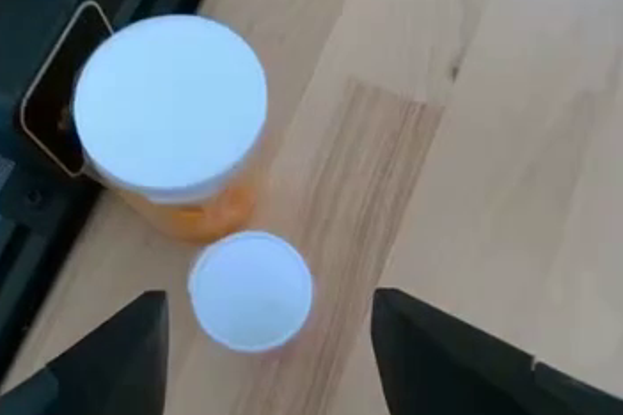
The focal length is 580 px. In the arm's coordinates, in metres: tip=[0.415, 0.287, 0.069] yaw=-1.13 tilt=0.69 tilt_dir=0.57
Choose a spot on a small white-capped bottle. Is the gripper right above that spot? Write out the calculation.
Small white-capped bottle: at (251, 288)
Going straight down, the gripper lands at: (283, 324)
Error right in the picture ≈ -0.006 m
Error up in the picture ≈ 0.007 m
Picture right, in the arm's axes = (cos(yaw), sin(yaw)) = (cos(-1.13), sin(-1.13)) = (0.427, -0.904)
Picture up, in the arm's axes = (-sin(yaw), cos(yaw)) = (0.904, 0.427)
Move = error right × picture right + error up × picture up = -0.006 × (0.427, -0.904) + 0.007 × (0.904, 0.427) = (0.004, 0.008) m
Goal = tip + move = (0.415, 0.287) + (0.004, 0.008) = (0.419, 0.295) m
Distance to move = √(0.004² + 0.008²) = 0.009 m
Lined up (within 0.02 m)? 0.009 < 0.02, so yes
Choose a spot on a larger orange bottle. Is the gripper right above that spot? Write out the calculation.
Larger orange bottle: at (173, 126)
Going straight down, the gripper lands at: (283, 324)
Error right in the picture ≈ -0.024 m
Error up in the picture ≈ 0.043 m
Picture right, in the arm's axes = (cos(yaw), sin(yaw)) = (cos(-1.13), sin(-1.13)) = (0.427, -0.904)
Picture up, in the arm's axes = (-sin(yaw), cos(yaw)) = (0.904, 0.427)
Move = error right × picture right + error up × picture up = -0.024 × (0.427, -0.904) + 0.043 × (0.904, 0.427) = (0.029, 0.040) m
Goal = tip + move = (0.415, 0.287) + (0.029, 0.040) = (0.444, 0.327) m
Distance to move = √(0.029² + 0.040²) = 0.049 m
Lined up (within 0.02 m)? 0.049 ≥ 0.02, so no
